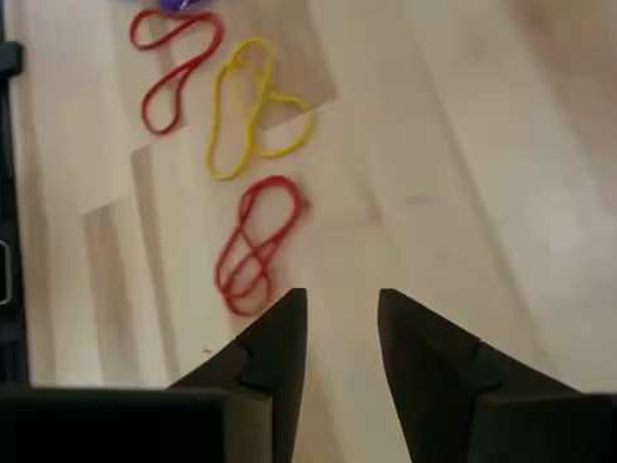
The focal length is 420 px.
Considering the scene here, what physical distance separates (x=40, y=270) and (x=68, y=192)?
0.05m

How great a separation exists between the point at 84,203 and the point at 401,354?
0.807ft

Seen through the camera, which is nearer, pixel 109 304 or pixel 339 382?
pixel 339 382

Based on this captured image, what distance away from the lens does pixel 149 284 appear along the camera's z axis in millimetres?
236

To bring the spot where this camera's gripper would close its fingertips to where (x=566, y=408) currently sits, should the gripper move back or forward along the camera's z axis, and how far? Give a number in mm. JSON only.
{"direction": "back", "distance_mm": 69}

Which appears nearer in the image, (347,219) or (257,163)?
(347,219)

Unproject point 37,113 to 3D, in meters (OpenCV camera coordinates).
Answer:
(-0.195, -0.085, 0.297)

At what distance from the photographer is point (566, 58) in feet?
0.61

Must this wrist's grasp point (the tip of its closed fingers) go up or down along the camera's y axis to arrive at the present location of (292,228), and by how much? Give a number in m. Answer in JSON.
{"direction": "up", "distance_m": 0.021}

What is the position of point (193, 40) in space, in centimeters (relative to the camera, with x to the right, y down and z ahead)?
(-7.2, -12.0, 26.0)

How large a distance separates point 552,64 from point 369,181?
95 millimetres

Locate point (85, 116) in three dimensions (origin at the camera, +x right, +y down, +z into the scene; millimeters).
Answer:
(-151, -78, 279)

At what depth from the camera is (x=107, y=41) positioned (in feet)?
0.94

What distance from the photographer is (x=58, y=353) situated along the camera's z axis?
0.813ft

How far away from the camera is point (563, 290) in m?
0.17

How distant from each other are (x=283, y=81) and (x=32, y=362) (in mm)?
228

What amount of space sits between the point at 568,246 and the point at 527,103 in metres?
0.07

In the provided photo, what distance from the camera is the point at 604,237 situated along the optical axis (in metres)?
0.17

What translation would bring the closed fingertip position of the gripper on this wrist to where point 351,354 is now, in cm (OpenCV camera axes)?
(1.0, 3.7, 8.2)

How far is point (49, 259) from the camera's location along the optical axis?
0.27 m

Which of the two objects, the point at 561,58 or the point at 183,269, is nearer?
the point at 561,58

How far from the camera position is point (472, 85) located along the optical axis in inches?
7.75

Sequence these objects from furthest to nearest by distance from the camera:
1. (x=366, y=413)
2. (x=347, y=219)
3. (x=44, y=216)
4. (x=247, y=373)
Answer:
(x=44, y=216) > (x=347, y=219) > (x=366, y=413) > (x=247, y=373)

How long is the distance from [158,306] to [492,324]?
17.0 cm

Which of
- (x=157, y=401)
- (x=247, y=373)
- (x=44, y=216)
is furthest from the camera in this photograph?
(x=44, y=216)

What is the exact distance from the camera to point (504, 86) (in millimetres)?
192

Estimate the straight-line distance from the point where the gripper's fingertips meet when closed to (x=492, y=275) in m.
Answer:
0.10
